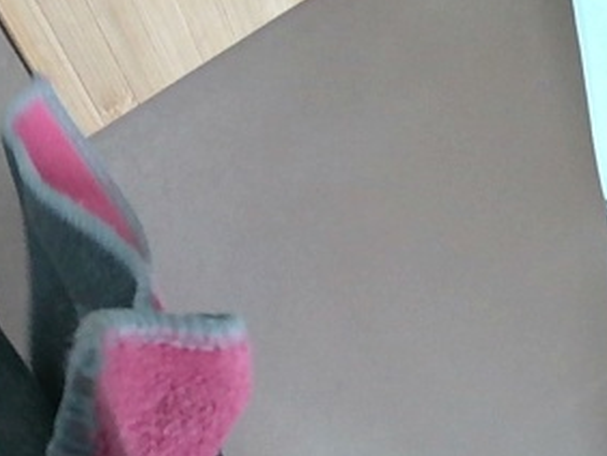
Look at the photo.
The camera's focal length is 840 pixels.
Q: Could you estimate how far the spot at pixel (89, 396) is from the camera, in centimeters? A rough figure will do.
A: 12 cm
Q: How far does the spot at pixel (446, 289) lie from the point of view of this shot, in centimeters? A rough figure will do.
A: 71 cm
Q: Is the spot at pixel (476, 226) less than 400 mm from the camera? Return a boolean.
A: false
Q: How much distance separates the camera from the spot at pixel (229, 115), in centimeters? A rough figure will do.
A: 52 cm
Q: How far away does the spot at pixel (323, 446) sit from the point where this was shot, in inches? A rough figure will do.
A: 28 in
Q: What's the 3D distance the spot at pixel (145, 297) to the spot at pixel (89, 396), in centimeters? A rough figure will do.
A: 4 cm
